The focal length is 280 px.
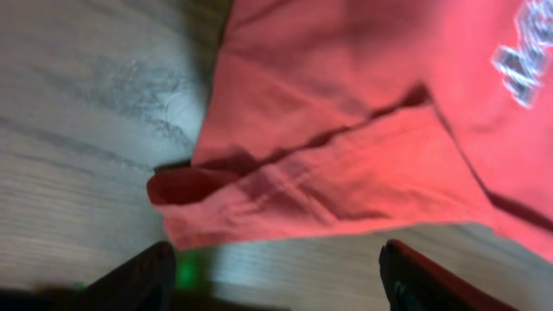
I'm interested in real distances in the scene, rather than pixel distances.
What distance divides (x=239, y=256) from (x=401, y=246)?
0.149m

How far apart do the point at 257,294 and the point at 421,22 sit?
0.224 meters

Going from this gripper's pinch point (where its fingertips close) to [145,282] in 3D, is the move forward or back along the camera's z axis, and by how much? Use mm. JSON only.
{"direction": "back", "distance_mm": 20}

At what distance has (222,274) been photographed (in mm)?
216

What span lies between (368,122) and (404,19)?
5.7cm

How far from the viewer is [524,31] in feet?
0.509

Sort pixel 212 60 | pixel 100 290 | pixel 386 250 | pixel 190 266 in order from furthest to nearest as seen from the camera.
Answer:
pixel 190 266
pixel 212 60
pixel 386 250
pixel 100 290

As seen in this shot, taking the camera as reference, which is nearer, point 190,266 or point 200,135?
point 200,135

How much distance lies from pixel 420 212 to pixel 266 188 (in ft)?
0.365

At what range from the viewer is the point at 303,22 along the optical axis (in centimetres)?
14.0

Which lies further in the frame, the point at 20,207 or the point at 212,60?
the point at 20,207

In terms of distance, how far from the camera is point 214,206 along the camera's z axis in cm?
17.0

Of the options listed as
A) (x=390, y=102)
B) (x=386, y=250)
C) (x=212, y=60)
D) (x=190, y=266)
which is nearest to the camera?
(x=386, y=250)

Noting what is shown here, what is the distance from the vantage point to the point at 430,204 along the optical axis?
19.5 centimetres

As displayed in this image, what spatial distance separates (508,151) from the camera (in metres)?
0.192

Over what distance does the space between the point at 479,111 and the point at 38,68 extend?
0.247m

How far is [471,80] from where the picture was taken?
0.165 m

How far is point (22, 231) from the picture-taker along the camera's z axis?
17.6 cm

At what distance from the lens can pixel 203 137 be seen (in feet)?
0.528

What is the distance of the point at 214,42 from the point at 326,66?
59mm

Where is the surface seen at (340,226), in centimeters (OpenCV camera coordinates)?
(4.2, 4.8, 19.0)

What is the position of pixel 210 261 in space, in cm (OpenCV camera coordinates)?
(-5.0, 7.8, 20.8)

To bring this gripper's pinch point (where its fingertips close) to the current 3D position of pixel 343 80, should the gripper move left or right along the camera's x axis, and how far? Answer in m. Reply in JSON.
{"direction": "right", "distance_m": 0.037}

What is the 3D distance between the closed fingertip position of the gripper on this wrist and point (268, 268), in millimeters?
136

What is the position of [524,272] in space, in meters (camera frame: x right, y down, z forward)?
(0.236, 0.112, 0.267)

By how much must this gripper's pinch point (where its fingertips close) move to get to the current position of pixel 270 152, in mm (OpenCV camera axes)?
(-3, -36, 75)

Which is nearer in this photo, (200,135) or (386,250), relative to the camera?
(386,250)
